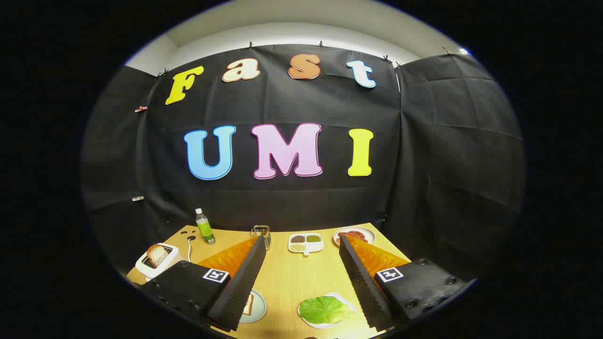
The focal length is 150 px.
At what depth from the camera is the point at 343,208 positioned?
2.797 feet

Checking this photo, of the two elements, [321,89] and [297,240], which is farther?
[321,89]

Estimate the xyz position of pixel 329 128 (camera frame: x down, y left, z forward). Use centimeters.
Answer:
(-28.6, -12.4, 77.2)

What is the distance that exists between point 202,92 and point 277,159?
0.697 meters

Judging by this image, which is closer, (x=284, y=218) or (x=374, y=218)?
(x=284, y=218)

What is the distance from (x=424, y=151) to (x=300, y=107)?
754 millimetres

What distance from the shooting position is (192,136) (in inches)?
26.64

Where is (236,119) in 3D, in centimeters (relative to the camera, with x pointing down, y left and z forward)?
(-33.9, 36.5, 70.2)

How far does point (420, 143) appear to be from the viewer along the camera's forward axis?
0.704 meters

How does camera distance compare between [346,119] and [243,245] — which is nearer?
[243,245]

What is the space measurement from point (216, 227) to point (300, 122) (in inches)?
33.07

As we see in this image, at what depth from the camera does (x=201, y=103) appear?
653 mm

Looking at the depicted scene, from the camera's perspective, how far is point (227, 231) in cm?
73.8

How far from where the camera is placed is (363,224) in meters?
0.794

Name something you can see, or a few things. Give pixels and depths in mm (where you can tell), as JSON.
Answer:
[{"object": "lettuce leaf", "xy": [324, 309]}, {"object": "green bottle", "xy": [205, 227], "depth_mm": 568}, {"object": "toaster", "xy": [171, 254]}]

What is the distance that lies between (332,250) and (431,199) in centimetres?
63.6

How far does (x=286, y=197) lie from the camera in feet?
2.626

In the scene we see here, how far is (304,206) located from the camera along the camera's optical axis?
0.820m
